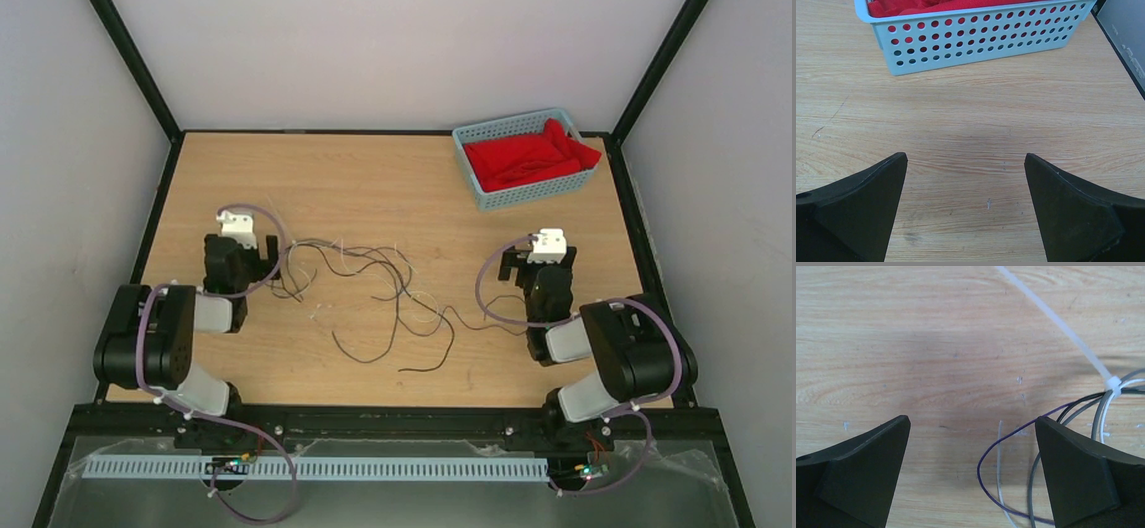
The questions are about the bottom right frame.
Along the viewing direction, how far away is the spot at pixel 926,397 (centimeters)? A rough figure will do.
18cm
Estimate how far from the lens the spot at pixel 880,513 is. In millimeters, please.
104mm
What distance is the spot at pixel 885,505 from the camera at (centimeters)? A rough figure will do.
11cm
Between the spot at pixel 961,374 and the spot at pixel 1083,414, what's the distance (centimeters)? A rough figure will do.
10cm
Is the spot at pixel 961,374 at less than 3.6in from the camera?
no
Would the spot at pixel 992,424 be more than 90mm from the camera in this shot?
yes
